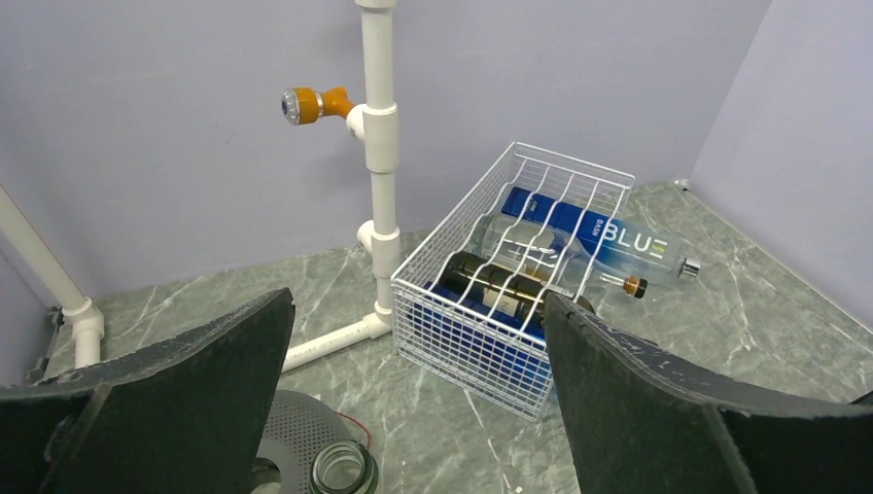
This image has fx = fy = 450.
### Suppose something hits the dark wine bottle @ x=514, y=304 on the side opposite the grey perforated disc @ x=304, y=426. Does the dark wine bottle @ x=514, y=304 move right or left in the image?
left

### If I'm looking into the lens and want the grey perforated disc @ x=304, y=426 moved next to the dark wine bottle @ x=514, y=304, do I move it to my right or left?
left

